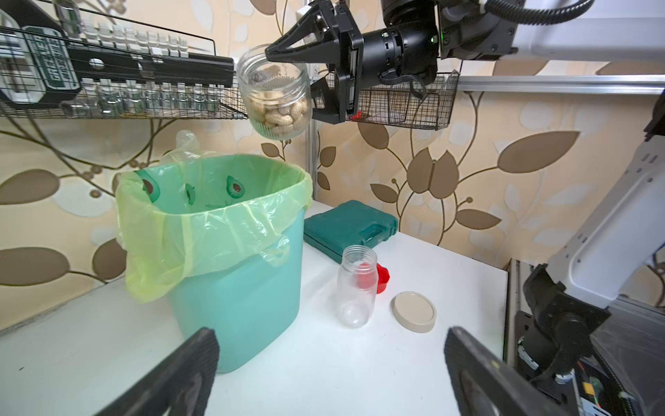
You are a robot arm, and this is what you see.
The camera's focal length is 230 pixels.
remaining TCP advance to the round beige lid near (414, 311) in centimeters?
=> 25.2 centimeters.
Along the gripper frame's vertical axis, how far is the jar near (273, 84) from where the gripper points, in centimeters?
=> 8.6 centimeters up.
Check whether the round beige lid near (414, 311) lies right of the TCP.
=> Yes.
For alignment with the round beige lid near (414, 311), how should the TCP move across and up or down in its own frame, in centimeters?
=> 16.0 centimeters to the right; 28.2 centimeters down.
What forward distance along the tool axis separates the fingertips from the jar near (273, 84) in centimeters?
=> 23.5 centimeters.
